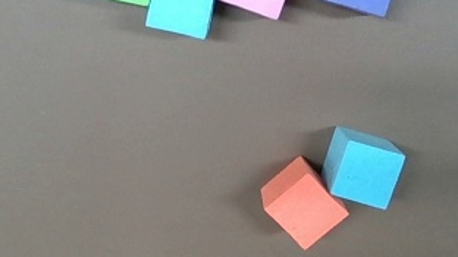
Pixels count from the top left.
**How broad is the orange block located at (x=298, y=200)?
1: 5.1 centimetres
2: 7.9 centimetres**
2

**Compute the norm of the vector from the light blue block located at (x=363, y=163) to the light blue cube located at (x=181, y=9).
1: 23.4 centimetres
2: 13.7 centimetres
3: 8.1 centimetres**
1

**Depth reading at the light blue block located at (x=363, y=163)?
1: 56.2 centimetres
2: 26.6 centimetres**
1

